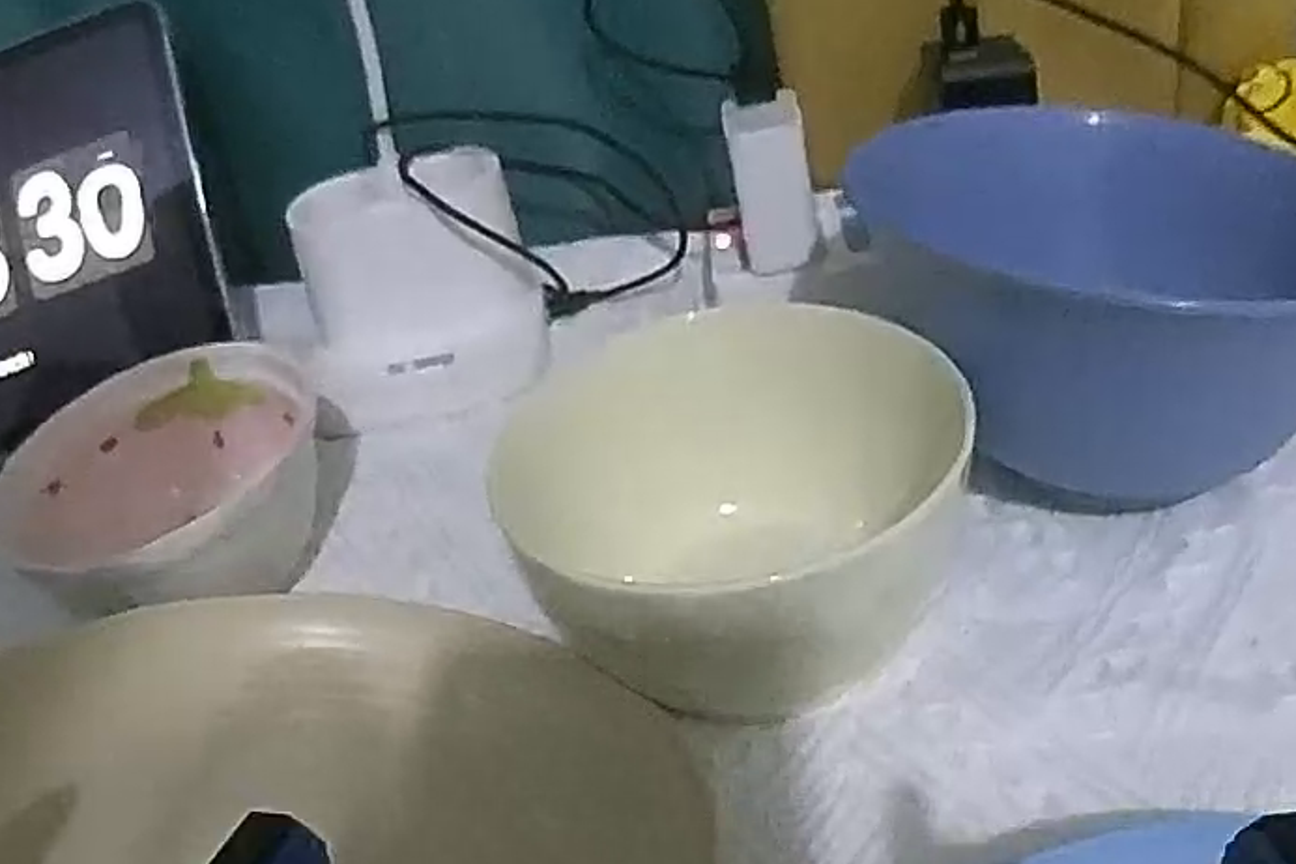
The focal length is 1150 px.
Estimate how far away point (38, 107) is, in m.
0.400
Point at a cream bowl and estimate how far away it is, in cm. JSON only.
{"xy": [728, 507], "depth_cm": 33.8}
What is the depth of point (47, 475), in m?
0.339
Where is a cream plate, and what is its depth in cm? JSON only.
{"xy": [509, 820], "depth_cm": 26.2}
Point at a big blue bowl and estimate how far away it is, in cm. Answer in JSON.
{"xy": [1123, 219], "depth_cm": 36.6}
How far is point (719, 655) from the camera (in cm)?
24.8
